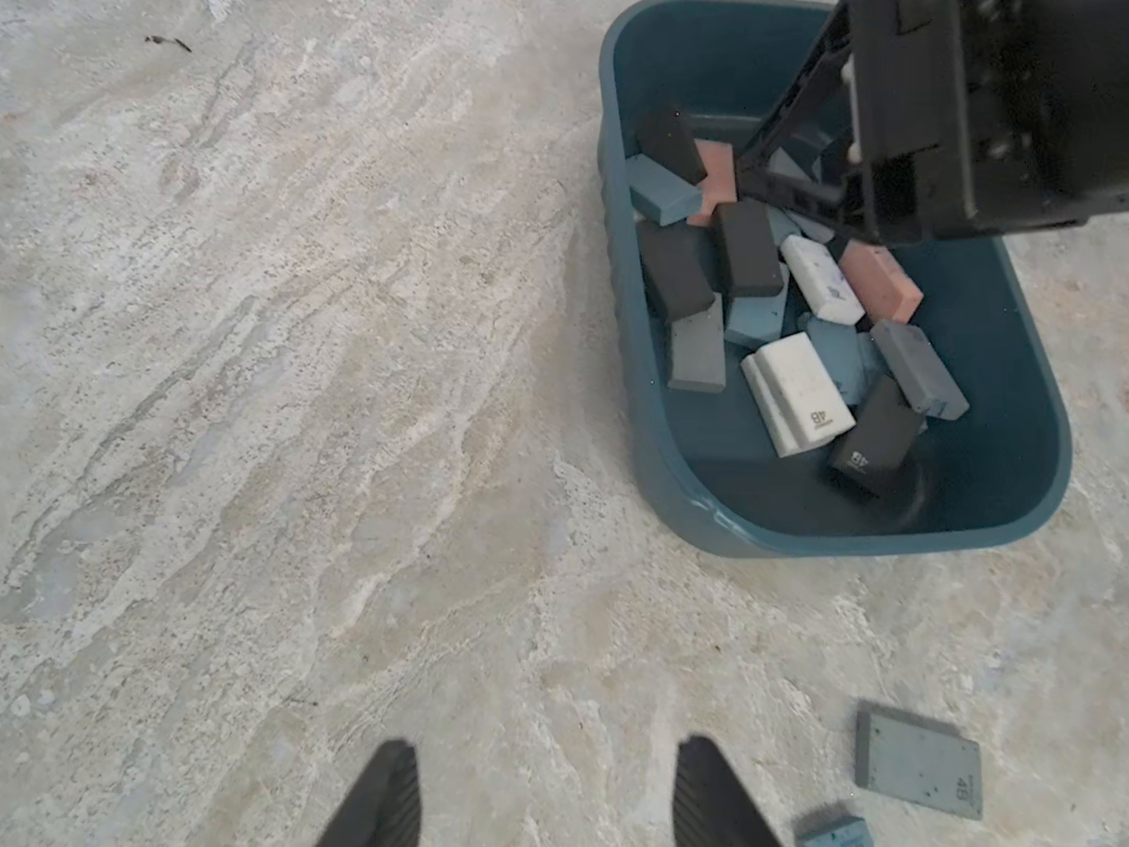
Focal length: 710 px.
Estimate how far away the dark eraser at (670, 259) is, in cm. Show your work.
Physical span ≈ 4.1 cm
Edges: (661, 227), (688, 315)
Span in the image = sqrt((688 - 661)^2 + (315 - 227)^2) = 92 px
Distance from the camera = focal length * physical span / span in the image = 710 * 4.1 / 92 = 31.6 cm
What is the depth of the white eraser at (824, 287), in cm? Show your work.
Physical span ≈ 4.7 cm
Edges: (793, 237), (847, 324)
Span in the image = sqrt((847 - 793)^2 + (324 - 237)^2) = 102 px
Distance from the camera = focal length * physical span / span in the image = 710 * 4.7 / 102 = 32.7 cm
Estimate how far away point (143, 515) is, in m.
0.27
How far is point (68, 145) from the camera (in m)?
0.33
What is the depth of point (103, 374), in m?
0.29
